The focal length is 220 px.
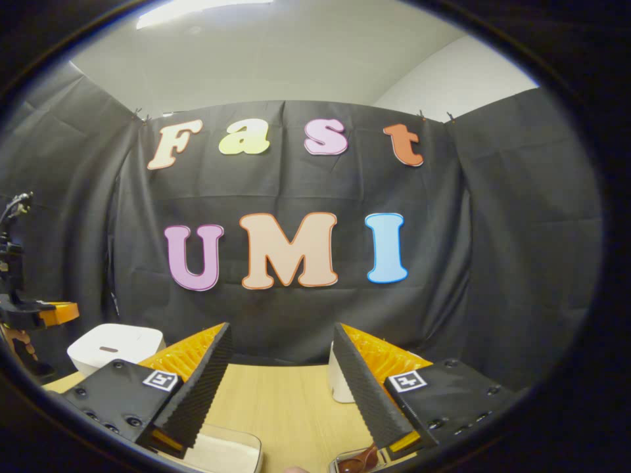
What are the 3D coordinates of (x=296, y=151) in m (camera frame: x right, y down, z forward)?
(-0.076, -0.424, 0.854)

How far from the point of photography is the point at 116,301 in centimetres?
56.4

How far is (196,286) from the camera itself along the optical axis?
707 mm

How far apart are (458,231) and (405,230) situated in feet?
1.026

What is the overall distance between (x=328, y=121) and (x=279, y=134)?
27.0 cm

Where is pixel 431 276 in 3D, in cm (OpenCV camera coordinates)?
(50.6, 19.1, 79.8)

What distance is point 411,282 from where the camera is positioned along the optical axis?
79.1 centimetres

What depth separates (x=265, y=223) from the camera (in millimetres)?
772

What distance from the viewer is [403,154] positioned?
93.3 centimetres

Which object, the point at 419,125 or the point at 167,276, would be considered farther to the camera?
the point at 419,125

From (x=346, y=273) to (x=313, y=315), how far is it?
0.222m

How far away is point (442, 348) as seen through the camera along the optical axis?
2.427 feet

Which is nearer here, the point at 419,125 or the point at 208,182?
the point at 208,182

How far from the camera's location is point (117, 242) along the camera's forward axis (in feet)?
1.988

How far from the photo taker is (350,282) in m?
0.784

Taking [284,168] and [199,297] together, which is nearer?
[199,297]

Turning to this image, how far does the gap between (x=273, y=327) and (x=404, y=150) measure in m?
1.117

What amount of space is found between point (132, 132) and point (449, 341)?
6.543 feet

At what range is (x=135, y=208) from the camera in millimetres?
669

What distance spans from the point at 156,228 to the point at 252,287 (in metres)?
0.505

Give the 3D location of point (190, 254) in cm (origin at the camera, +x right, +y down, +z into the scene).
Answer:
(-48.4, 7.9, 71.9)
